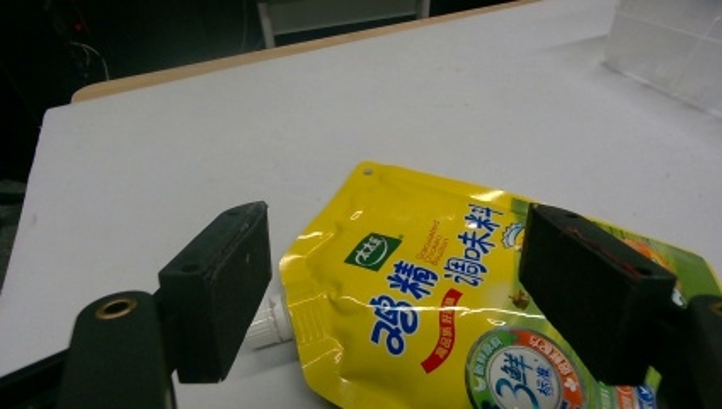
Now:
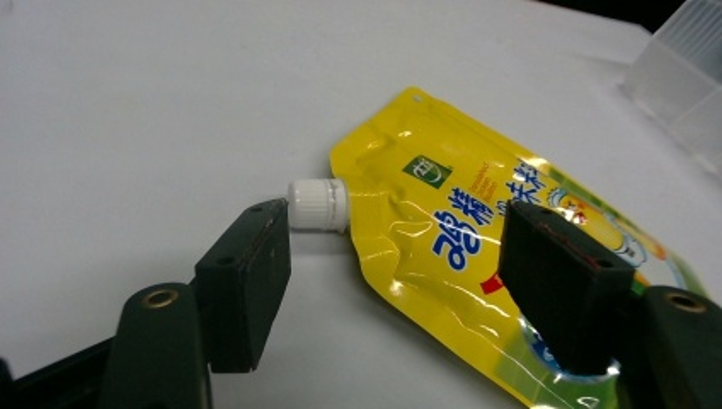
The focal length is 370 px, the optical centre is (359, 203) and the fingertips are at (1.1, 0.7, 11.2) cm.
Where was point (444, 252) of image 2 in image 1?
[382, 339]
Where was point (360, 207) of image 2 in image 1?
[300, 314]
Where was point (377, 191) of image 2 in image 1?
[316, 294]
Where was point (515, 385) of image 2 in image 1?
out of view
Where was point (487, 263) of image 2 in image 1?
[427, 339]
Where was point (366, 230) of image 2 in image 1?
[310, 336]
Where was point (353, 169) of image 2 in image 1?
[302, 273]
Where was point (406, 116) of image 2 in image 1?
[356, 196]
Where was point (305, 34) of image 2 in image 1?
[264, 145]
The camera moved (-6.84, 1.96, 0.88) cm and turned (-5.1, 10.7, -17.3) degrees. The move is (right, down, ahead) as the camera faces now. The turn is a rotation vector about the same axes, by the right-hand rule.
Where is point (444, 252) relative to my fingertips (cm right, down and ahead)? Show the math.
Same point in image 1: (382, 339)
Lens distortion: small
Without the rotation = (382, 339) rotated by (5.1, -10.7, 17.3) degrees = (278, 295)
Shift in x = 278 - 444 = -166 px
Pixels from centre = 278 - 359 = -81 px
Depth = (focal length * move right - pixels from centre * move ahead) / shift = (370 * (-6.84) - (-81) * 0.88) / (-166) = (-2530.8 - (-71.28)) / (-166) = -2459.52 / (-166) = 14.8 cm
Right of the camera = (x - centre x) * depth / focal length = (444 - 359) * 14.8 / 370 = 3.4 cm
Down from the camera = (y - centre y) * depth / focal length = (252 - 203) * 14.8 / 370 = 2.0 cm
Offset = (right, down, depth) - fingertips = (3.4, 2.0, 14.8) - (1.1, 0.7, 11.2) = (2.3, 1.3, 3.6) cm
Would closing now pinch that exact spot? no
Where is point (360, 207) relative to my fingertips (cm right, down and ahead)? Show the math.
Same point in image 1: (300, 314)
Lens distortion: small
Without the rotation = (300, 314) rotated by (5.1, -10.7, 17.3) degrees = (202, 251)
Shift in x = 202 - 360 = -158 px
Pixels from centre = 202 - 359 = -157 px
Depth = (focal length * move right - pixels from centre * move ahead) / shift = (370 * (-6.84) - (-157) * 0.88) / (-158) = (-2530.8 - (-138.16)) / (-158) = -2392.64 / (-158) = 15.1 cm
Right of the camera = (x - centre x) * depth / focal length = (360 - 359) * 15.1 / 370 = 0.0 cm
Down from the camera = (y - centre y) * depth / focal length = (207 - 203) * 15.1 / 370 = 0.2 cm
Offset = (right, down, depth) - fingertips = (0.0, 0.2, 15.1) - (1.1, 0.7, 11.2) = (-1.1, -0.5, 3.9) cm
Would closing now pinch that exact spot? no
